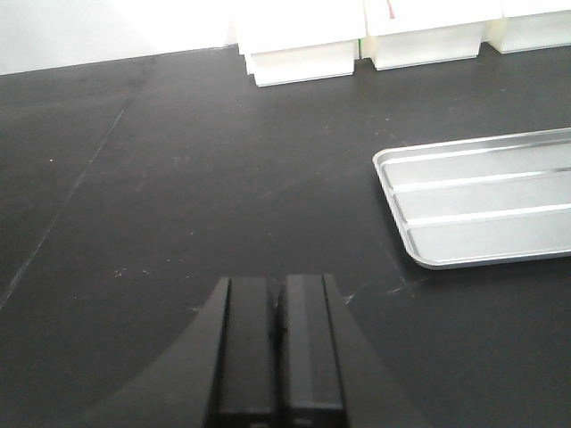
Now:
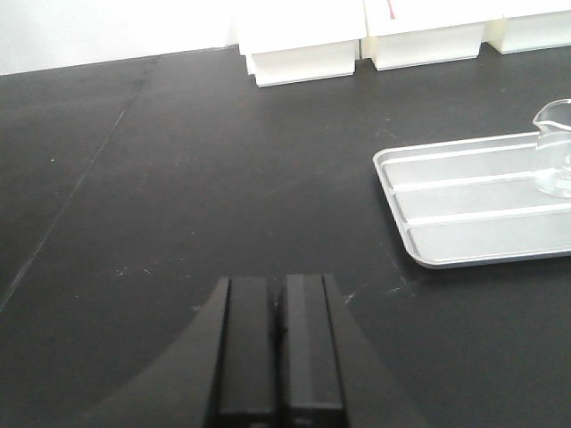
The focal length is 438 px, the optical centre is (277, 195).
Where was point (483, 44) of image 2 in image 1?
[482, 43]
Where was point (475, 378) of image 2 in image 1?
[477, 379]
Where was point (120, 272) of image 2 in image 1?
[119, 273]
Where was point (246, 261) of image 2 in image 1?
[246, 262]
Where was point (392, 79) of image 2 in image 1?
[391, 79]
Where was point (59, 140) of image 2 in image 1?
[57, 140]
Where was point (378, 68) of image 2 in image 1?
[378, 67]
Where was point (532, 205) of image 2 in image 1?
[532, 205]
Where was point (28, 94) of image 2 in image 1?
[27, 94]
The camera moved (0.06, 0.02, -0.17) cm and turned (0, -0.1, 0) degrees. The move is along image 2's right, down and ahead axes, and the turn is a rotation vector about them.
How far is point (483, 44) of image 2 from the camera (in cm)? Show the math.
Match in image 1: (482, 43)
Lens distortion: small
Without the rotation = (482, 43) rotated by (0, 0.1, 0) degrees = (483, 43)
Disparity in y = 43 - 44 = -1 px, too small to triangulate
Estimated depth ≈ 60.3 cm
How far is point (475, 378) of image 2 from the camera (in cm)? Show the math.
Match in image 1: (477, 379)
Lens distortion: small
Without the rotation = (477, 379) rotated by (0, 0.1, 0) degrees = (478, 379)
Disparity in x = 478 - 475 = 3 px, too small to triangulate
Estimated depth ≈ 23.2 cm
